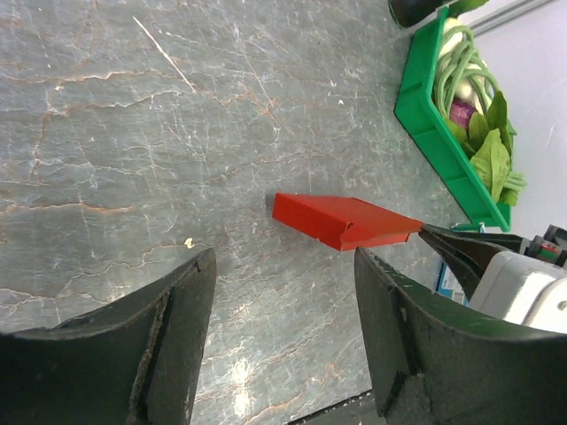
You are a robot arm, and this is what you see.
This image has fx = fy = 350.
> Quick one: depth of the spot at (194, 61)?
29.8cm
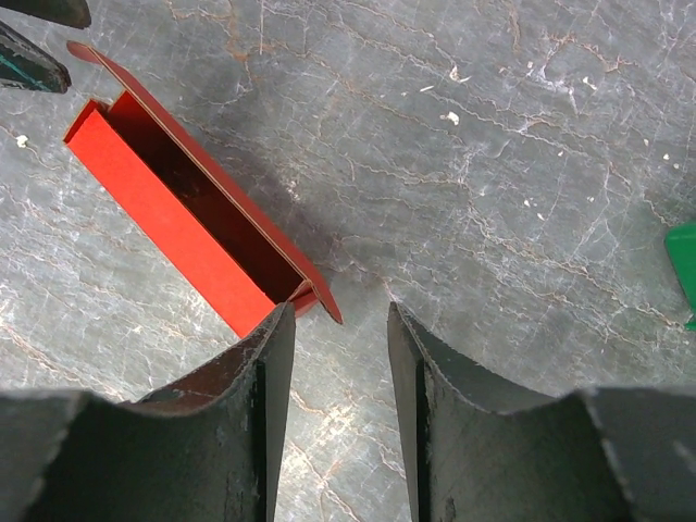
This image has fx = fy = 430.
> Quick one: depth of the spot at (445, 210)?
24.6cm
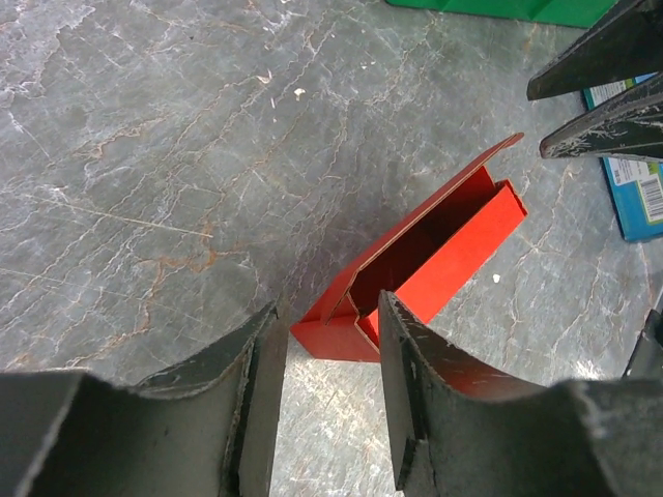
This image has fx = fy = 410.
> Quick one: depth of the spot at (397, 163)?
30.3cm
